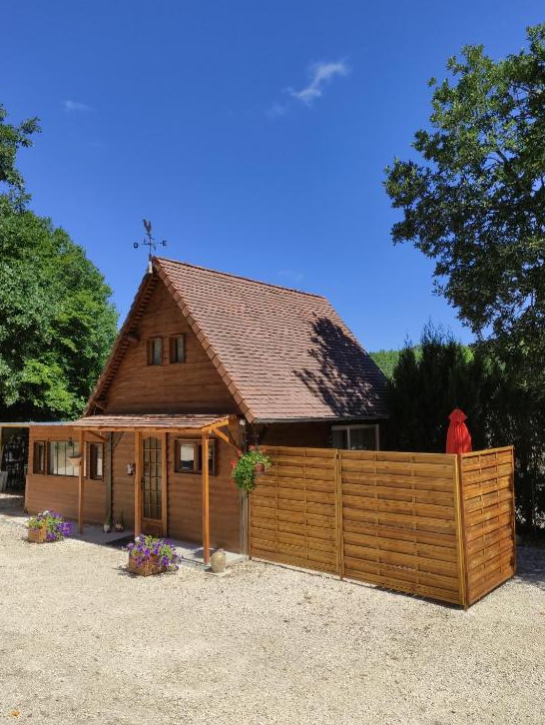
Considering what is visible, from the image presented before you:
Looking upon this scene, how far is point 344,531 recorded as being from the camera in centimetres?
982

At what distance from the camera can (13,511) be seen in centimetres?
1917

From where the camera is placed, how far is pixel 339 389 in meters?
14.5

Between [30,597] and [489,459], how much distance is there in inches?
358

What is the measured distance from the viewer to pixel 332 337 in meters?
17.5

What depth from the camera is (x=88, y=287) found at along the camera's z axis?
117 feet

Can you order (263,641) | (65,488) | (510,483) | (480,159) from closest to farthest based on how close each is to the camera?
(263,641) < (510,483) < (480,159) < (65,488)

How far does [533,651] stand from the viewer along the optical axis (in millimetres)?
6788

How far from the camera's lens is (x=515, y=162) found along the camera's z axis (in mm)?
12360

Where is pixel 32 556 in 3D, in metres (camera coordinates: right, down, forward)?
(-6.04, 4.89, 12.41)

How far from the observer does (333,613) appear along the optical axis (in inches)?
323

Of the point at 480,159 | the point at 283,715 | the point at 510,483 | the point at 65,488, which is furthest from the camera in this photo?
the point at 65,488

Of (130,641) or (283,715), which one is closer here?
(283,715)

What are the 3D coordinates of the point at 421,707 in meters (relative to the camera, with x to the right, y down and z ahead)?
(1.65, 3.81, 5.41)

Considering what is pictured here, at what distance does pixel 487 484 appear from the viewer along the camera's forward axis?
909 cm

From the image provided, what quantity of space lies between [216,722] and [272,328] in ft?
36.4

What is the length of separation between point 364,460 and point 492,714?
15.4 ft

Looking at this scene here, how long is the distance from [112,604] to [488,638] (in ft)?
20.7

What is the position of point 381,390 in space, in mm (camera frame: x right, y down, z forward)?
(3656, 956, 16423)

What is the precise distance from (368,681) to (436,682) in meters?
0.82

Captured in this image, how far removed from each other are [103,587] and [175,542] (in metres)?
3.38

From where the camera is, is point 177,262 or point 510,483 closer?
point 510,483

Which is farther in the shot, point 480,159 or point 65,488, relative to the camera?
point 65,488
